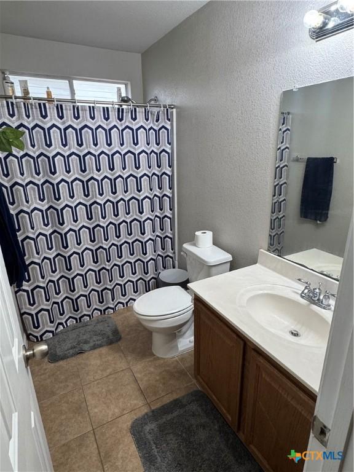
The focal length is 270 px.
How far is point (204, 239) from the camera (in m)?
2.100
